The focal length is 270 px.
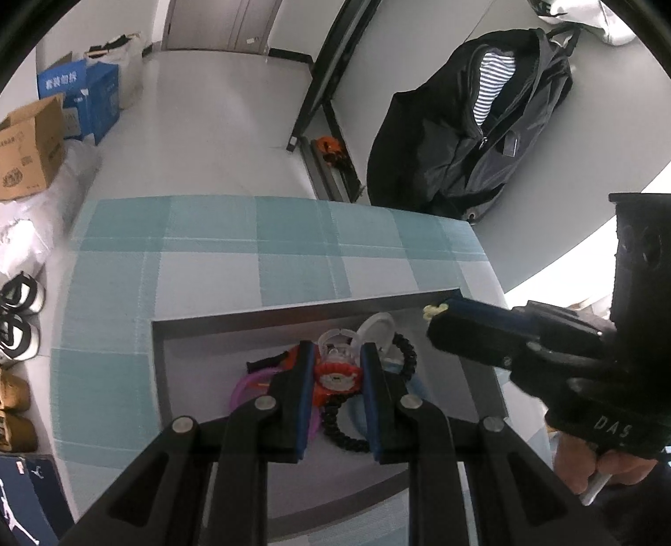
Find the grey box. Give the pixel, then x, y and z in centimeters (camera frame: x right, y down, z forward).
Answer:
(290, 316), at (-2.1, 2.0, 12.7)

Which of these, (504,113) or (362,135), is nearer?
(504,113)

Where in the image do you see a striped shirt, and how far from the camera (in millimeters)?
(492, 82), 238 millimeters

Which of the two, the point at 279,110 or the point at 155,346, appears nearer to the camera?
the point at 155,346

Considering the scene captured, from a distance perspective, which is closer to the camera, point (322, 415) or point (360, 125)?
point (322, 415)

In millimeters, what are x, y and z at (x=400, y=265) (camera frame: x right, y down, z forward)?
(60, -7, 248)

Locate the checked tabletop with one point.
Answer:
[202, 267]

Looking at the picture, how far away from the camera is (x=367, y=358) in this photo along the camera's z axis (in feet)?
0.342

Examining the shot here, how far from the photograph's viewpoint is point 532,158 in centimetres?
32.9

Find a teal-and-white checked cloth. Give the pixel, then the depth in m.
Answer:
(256, 258), 0.195 m

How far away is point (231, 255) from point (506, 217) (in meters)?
0.435

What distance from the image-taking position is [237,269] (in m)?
0.184

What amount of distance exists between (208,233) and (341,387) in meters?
0.150

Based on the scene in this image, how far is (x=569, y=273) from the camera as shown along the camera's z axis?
29.6 cm

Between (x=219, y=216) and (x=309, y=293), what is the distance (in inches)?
3.80

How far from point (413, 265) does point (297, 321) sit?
6.14 inches

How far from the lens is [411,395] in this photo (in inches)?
3.07

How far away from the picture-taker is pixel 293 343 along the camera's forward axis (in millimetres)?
155

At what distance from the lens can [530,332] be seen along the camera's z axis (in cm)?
9.6

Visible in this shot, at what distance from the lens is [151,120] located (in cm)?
79.3

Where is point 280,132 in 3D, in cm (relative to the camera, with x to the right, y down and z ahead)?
(-23.0, -59.0, 101.1)
